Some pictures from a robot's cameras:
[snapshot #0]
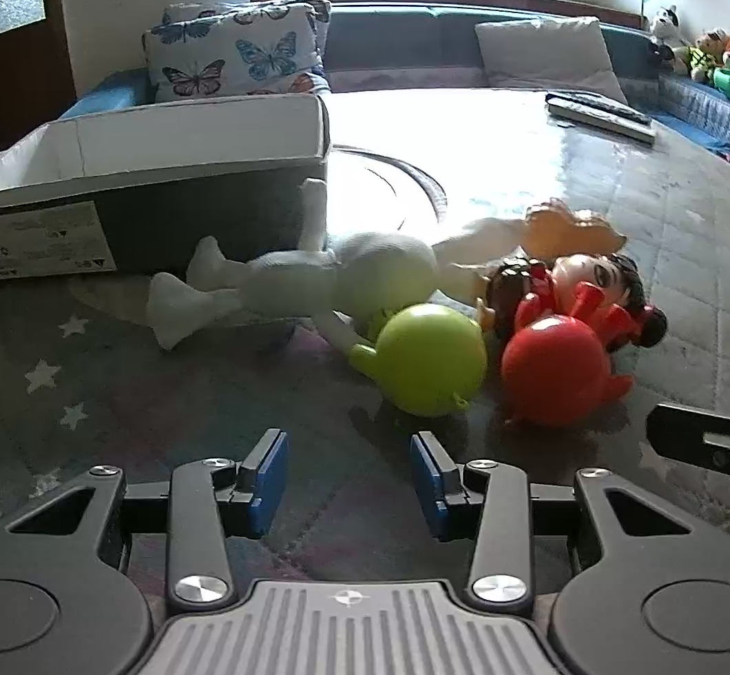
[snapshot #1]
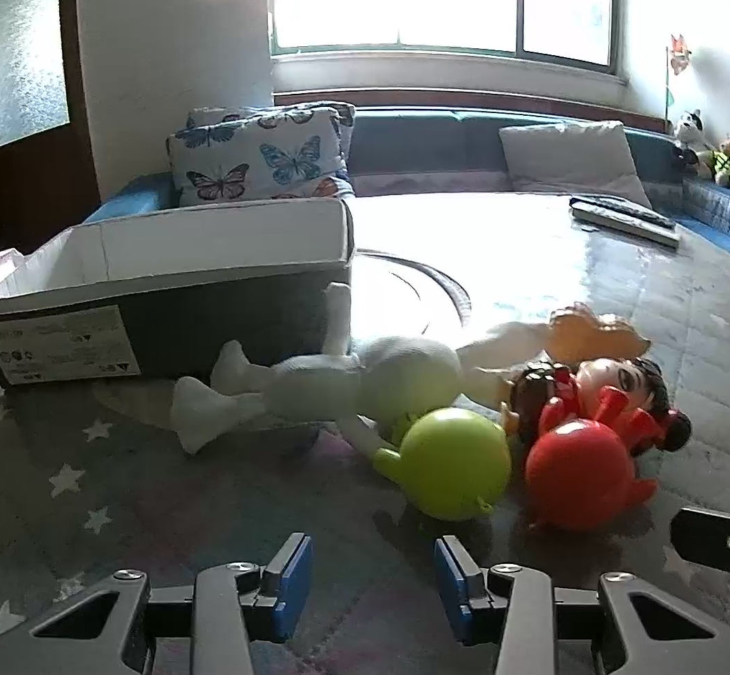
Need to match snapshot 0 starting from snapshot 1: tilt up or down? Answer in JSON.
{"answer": "down"}
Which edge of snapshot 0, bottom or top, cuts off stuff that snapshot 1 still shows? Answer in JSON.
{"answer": "top"}
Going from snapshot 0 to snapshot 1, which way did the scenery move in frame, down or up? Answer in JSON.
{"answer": "down"}
